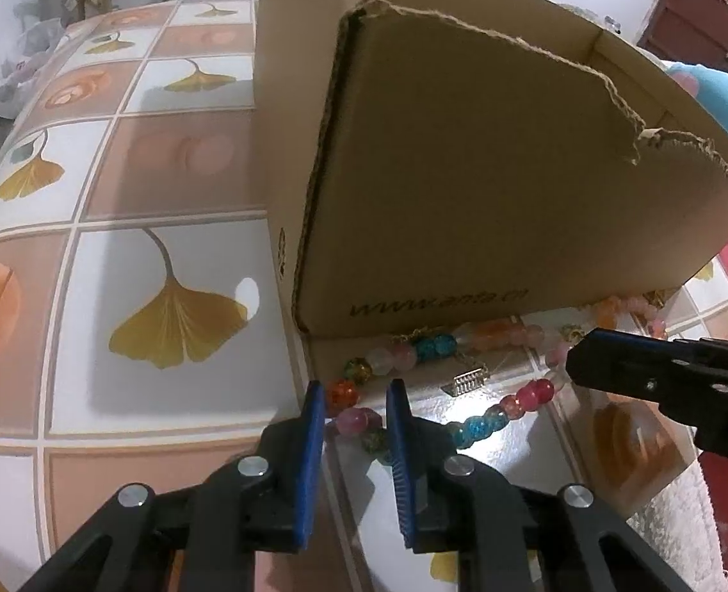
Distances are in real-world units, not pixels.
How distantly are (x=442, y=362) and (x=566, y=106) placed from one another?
0.104m

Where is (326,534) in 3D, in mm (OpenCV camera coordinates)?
(-11, 72, 103)

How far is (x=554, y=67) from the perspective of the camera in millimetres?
62

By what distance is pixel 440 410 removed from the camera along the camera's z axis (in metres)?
0.137

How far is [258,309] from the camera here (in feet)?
0.474

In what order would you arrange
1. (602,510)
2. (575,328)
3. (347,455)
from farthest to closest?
(575,328)
(347,455)
(602,510)

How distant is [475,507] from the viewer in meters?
0.065

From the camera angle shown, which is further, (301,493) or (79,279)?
(79,279)

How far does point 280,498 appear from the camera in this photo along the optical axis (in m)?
0.072

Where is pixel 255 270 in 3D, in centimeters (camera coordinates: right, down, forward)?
(-4.4, -1.0, 15.4)

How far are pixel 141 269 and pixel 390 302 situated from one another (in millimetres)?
100

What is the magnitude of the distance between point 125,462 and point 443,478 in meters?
0.095

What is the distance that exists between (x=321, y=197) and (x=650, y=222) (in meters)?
0.131

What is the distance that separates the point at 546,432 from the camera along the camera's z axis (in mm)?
140

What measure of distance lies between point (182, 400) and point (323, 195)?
0.083 metres

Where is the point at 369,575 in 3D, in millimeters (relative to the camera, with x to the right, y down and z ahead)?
(2, 85, 98)

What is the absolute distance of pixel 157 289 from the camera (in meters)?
0.138

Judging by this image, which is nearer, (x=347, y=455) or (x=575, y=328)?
(x=347, y=455)

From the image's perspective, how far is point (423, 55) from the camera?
5.8 centimetres

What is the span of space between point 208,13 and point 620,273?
0.453m

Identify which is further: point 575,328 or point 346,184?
point 575,328

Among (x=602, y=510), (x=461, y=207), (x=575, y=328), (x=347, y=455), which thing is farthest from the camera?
(x=575, y=328)

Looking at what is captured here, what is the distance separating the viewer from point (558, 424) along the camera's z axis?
0.470ft
